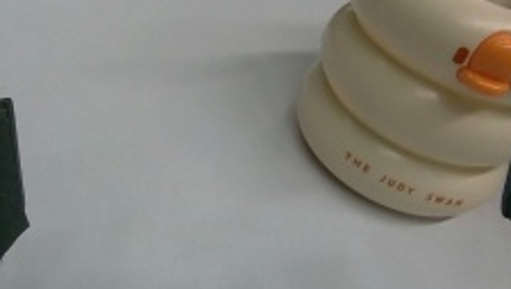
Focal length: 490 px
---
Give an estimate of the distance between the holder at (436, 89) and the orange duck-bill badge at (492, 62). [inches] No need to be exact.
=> As the crow flies, the holder at (436, 89) to the orange duck-bill badge at (492, 62) is 1 in.
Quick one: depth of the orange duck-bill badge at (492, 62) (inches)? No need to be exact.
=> In camera coordinates, the orange duck-bill badge at (492, 62) has a depth of 7 in.
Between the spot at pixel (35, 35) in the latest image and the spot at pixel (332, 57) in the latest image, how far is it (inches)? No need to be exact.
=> The real-world distance between the spot at pixel (332, 57) in the latest image and the spot at pixel (35, 35) in the latest image is approximately 6 in.
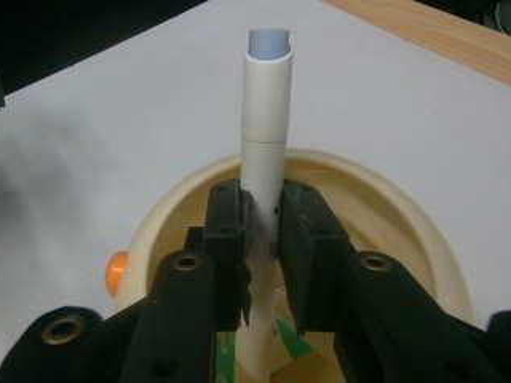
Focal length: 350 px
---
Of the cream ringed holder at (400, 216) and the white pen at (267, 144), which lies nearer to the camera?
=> Checking the cream ringed holder at (400, 216) against the white pen at (267, 144), the one with less depth is the white pen.
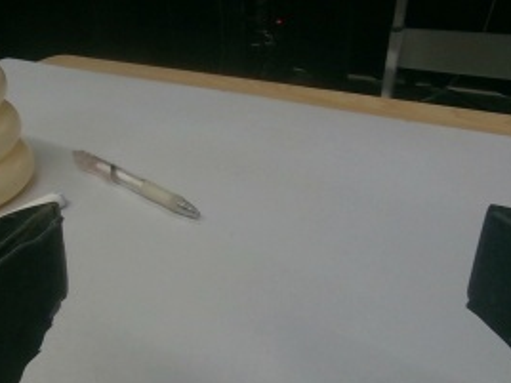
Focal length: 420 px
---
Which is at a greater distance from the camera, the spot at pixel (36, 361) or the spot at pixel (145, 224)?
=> Measured from the camera, the farther of the spot at pixel (36, 361) and the spot at pixel (145, 224) is the spot at pixel (145, 224).
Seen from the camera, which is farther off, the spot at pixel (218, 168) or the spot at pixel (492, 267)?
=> In terms of distance to the camera, between the spot at pixel (218, 168) and the spot at pixel (492, 267) the larger belongs to the spot at pixel (218, 168).
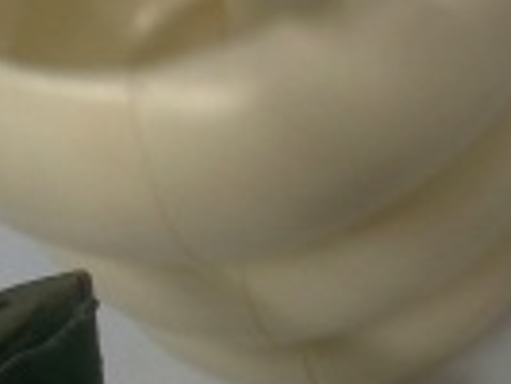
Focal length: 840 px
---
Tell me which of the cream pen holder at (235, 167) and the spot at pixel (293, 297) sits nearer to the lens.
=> Looking at the cream pen holder at (235, 167) and the spot at pixel (293, 297), what sits nearer the lens is the cream pen holder at (235, 167).
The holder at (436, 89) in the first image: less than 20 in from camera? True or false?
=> True
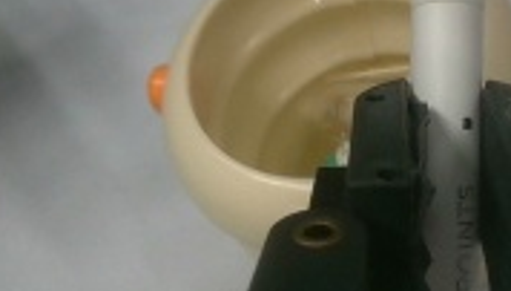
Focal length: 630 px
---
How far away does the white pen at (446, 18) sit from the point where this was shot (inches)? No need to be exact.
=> The depth of the white pen at (446, 18) is 3 in.
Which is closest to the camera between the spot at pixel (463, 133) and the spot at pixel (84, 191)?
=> Out of the spot at pixel (463, 133) and the spot at pixel (84, 191), closest to the camera is the spot at pixel (463, 133).
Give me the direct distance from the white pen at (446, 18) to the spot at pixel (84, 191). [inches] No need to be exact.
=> Measured point to point, the white pen at (446, 18) and the spot at pixel (84, 191) are 9 in apart.
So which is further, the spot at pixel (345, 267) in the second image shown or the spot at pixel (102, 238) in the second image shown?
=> Of the spot at pixel (345, 267) in the second image shown and the spot at pixel (102, 238) in the second image shown, the more remote from the camera is the spot at pixel (102, 238) in the second image shown.
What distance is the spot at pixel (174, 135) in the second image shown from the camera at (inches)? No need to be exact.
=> The camera depth at the spot at pixel (174, 135) in the second image shown is 11 in.
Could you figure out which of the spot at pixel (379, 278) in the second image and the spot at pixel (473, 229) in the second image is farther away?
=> Depth comparison of the spot at pixel (379, 278) in the second image and the spot at pixel (473, 229) in the second image: the farther is the spot at pixel (473, 229) in the second image.
